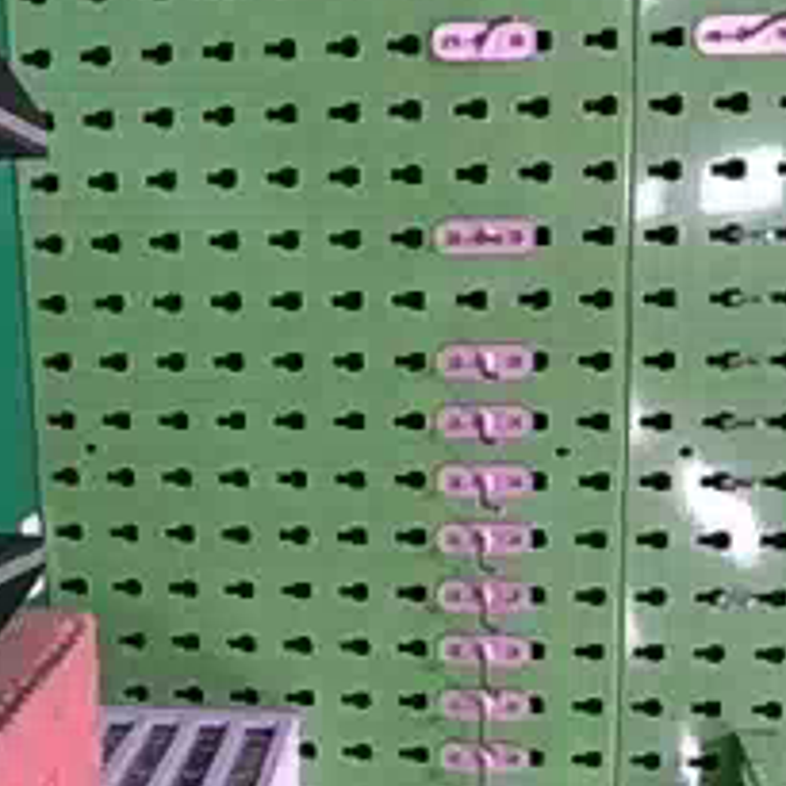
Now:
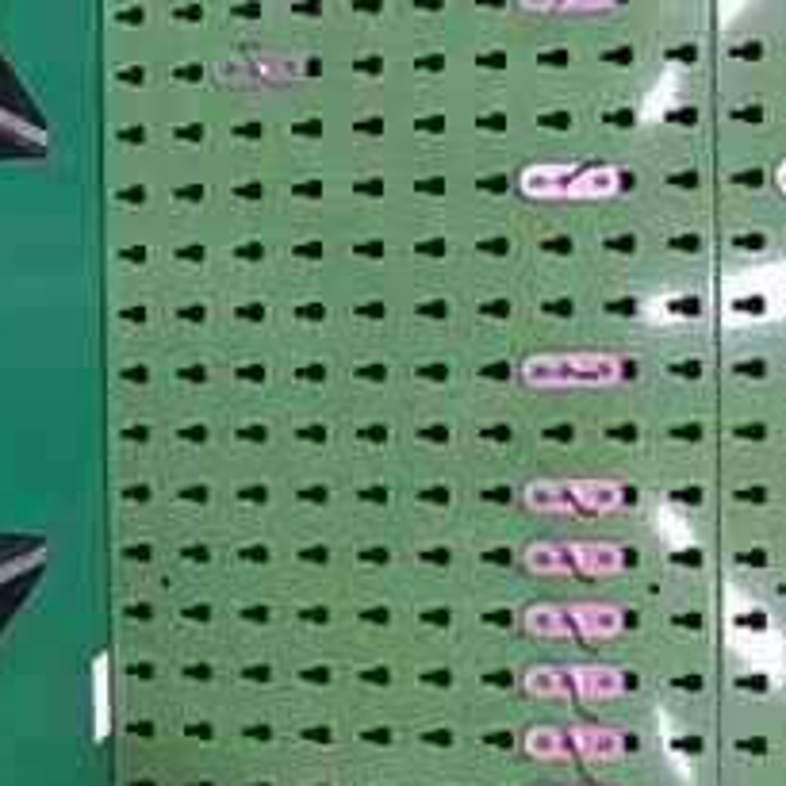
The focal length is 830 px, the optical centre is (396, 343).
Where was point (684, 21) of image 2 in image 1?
out of view
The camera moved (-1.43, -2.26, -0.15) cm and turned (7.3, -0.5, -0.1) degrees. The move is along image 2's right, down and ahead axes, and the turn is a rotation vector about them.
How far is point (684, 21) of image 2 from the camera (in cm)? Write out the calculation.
In image 1: out of view, so can't triangulate
Estimated depth ≈ 65.7 cm
